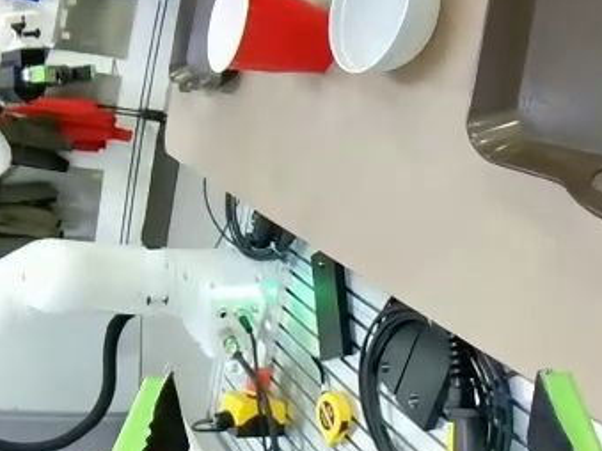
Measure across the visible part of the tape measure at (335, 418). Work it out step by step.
Actual span ≈ 7.0 cm
Endpoints: (330, 391), (341, 442)
Span in pixels = √((341 - 330)² + (442 - 391)²) = 52 px
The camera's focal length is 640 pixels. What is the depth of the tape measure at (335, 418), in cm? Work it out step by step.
Distance = focal length · actual span / span in pixels = 640 · 7.0 / 52 = 86.2 cm
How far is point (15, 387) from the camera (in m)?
4.049
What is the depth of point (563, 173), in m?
0.346
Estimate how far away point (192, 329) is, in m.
1.013
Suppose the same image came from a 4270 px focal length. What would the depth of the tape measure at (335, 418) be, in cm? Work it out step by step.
Distance = focal length · actual span / span in pixels = 4270 · 7.0 / 52 = 574.8 cm
